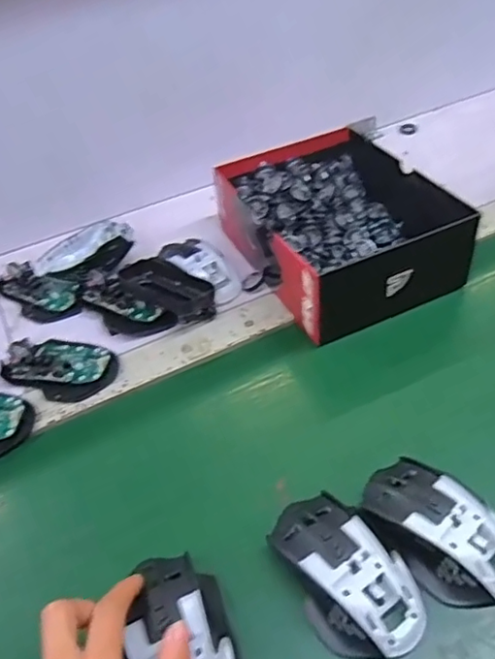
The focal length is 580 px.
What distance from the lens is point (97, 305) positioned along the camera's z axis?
62.4 centimetres

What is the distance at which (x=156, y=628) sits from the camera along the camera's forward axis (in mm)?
366

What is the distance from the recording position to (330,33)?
896 millimetres

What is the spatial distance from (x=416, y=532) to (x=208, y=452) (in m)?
0.53

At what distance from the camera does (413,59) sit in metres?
0.90

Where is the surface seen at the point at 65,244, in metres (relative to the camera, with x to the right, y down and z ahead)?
(-0.214, -0.100, 0.684)

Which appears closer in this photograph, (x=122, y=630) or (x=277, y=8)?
(x=122, y=630)

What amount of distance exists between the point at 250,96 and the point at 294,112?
0.259 ft

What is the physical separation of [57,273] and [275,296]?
9.76 inches

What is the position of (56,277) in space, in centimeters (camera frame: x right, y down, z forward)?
(-21.7, -5.9, 66.1)

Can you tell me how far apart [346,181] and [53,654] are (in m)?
0.57

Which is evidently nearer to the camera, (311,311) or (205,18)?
(311,311)

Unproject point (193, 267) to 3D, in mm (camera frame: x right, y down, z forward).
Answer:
(-58, -67, 631)

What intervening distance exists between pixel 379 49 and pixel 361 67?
36 millimetres

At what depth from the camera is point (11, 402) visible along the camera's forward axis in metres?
0.54

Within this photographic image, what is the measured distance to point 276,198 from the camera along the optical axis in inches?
26.81

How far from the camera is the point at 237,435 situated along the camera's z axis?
0.90m

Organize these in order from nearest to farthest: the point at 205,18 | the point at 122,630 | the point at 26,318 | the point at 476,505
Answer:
the point at 122,630
the point at 476,505
the point at 26,318
the point at 205,18

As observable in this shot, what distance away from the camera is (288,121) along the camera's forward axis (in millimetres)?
972

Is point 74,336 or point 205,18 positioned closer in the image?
point 74,336

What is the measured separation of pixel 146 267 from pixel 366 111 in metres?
0.53

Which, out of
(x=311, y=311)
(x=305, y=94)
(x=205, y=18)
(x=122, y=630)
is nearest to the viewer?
(x=122, y=630)

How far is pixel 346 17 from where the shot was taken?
2.872 feet
